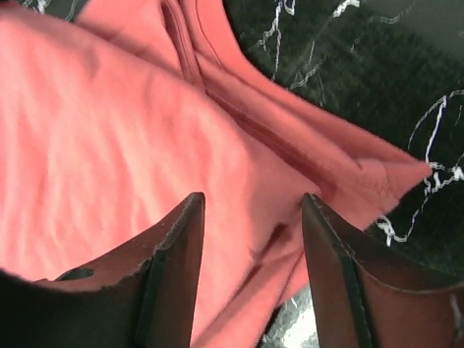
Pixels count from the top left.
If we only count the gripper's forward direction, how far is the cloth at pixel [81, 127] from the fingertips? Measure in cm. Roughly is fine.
6 cm
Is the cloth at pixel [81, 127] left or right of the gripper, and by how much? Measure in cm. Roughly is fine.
9 cm to the left
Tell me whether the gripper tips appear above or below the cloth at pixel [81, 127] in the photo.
below
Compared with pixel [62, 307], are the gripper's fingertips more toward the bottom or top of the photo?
top
